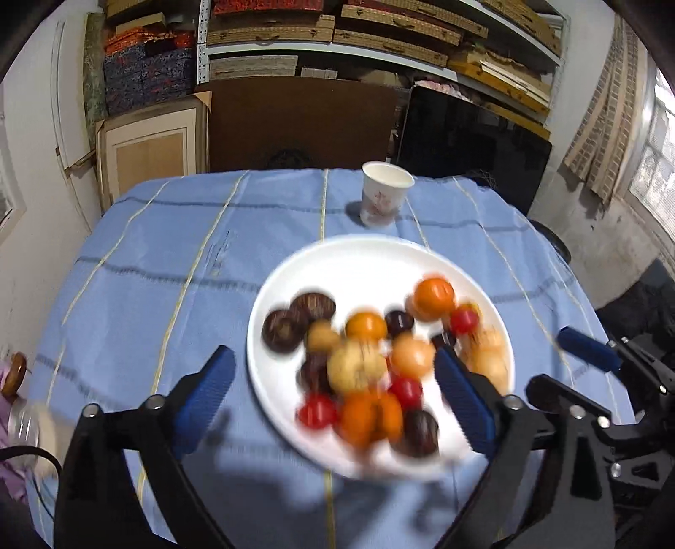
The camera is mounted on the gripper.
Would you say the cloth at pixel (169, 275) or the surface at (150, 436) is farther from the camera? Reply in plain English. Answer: Farther: the cloth at pixel (169, 275)
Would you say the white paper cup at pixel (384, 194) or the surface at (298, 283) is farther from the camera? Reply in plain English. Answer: Farther: the white paper cup at pixel (384, 194)
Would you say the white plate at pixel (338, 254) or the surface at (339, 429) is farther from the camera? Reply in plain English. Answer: Farther: the white plate at pixel (338, 254)
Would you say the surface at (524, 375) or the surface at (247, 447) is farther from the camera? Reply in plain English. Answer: Farther: the surface at (524, 375)
